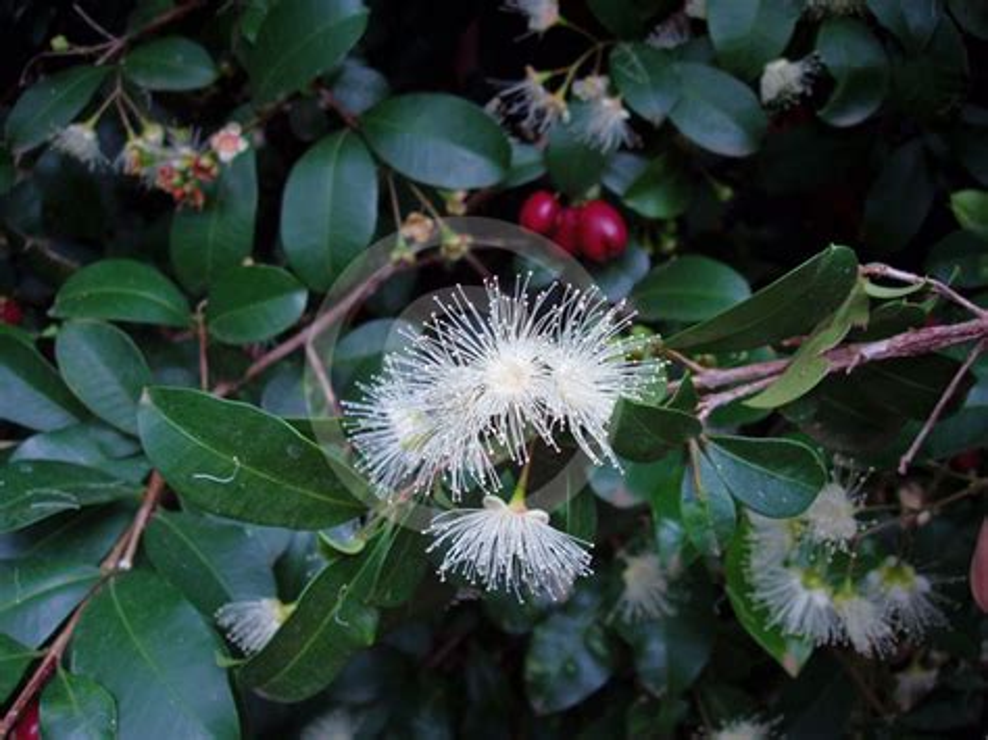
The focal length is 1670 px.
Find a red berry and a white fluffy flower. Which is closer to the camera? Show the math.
Red berry: at (601, 232), depth ≈ 48.4 cm
White fluffy flower: at (509, 549), depth ≈ 36.9 cm
Comparison: 36.9 < 48.4
Closer to the camera: white fluffy flower
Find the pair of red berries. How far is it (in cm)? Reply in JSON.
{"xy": [576, 226], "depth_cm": 48.9}
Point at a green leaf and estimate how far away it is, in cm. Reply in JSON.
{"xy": [242, 461], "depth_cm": 37.7}
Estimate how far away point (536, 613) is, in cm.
51.4
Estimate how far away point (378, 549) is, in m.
0.378
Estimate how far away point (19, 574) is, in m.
0.417
